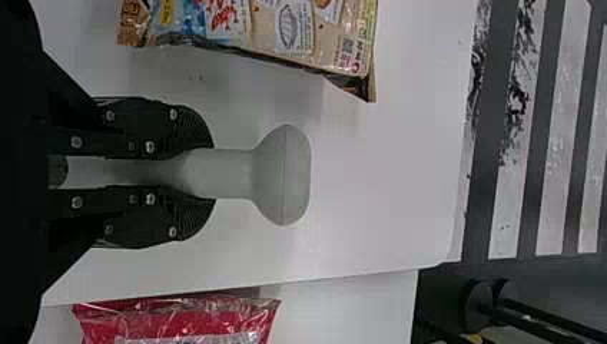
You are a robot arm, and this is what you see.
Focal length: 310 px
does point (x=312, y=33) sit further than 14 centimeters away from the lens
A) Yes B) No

A)

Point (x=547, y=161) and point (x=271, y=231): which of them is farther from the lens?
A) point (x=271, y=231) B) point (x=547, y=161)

B)

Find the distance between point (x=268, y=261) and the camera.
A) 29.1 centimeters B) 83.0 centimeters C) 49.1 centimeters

A)

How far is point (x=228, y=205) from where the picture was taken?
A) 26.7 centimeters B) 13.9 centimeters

A)

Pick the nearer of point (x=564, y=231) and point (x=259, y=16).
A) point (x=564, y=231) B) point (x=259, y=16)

B)

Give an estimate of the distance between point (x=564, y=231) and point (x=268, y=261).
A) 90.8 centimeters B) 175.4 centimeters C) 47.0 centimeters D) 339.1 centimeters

D)

